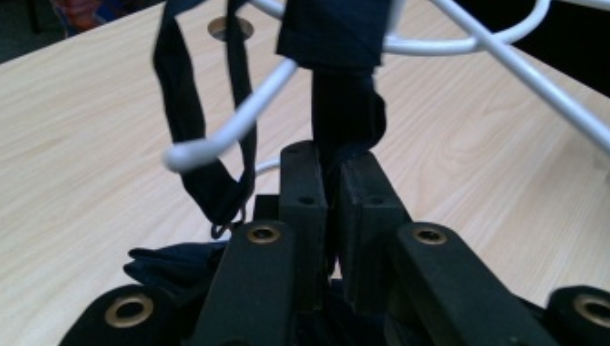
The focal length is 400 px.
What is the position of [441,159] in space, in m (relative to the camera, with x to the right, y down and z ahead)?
(0.121, -0.012, 0.352)

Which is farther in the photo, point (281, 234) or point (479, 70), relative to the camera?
point (479, 70)

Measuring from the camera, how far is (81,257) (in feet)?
0.840

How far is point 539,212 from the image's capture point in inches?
13.16

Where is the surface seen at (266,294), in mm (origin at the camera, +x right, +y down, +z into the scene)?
(-6, 19, 62)

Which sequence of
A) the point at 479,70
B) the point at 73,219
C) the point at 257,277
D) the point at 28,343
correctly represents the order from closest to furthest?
the point at 257,277, the point at 28,343, the point at 73,219, the point at 479,70

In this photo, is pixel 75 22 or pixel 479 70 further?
pixel 75 22

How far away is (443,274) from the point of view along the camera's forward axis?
0.066m

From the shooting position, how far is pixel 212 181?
12.2cm

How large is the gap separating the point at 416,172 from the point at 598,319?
0.283 metres

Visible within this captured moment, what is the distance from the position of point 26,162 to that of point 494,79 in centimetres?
45.0

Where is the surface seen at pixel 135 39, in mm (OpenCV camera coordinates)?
(-172, -136, 399)

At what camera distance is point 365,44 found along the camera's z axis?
8.8 centimetres

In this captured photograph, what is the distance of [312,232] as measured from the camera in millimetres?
87

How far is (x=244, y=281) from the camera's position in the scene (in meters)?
0.065

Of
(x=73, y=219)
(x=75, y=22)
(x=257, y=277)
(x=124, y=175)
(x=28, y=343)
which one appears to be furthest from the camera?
(x=75, y=22)

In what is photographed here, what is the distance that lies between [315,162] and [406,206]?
224mm

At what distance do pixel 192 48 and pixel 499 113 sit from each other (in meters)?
0.318

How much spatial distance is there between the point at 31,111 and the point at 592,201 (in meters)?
0.490

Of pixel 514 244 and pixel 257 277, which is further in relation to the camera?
pixel 514 244

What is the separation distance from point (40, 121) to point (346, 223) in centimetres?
32.7

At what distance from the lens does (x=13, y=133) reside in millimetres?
308

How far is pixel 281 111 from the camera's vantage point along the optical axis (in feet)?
1.186
